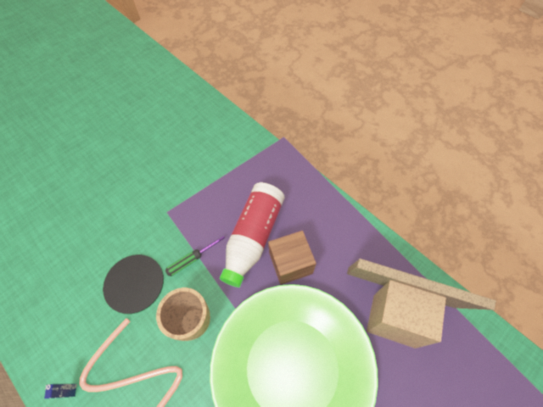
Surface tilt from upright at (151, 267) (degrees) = 90
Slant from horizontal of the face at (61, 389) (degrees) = 90
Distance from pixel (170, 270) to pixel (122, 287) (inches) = 3
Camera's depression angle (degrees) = 63
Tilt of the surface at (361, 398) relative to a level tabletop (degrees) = 27
